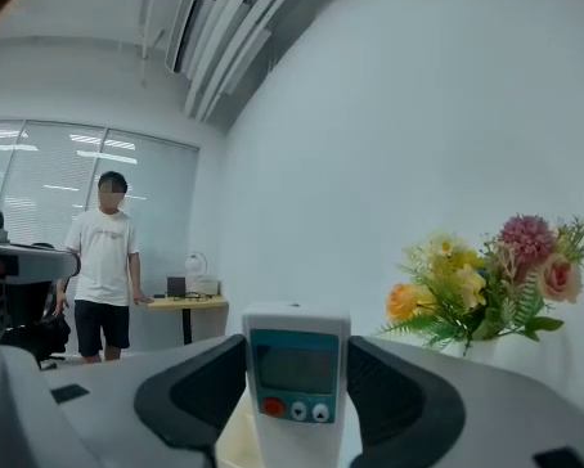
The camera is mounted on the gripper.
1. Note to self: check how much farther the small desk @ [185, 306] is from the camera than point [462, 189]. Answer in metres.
Estimated 0.99 meters.
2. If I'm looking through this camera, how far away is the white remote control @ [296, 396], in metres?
Somewhere near 0.08 meters.
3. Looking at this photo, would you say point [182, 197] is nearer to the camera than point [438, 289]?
No
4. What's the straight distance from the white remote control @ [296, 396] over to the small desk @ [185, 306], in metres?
~1.58 meters
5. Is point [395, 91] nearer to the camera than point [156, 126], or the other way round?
Point [395, 91] is in front.
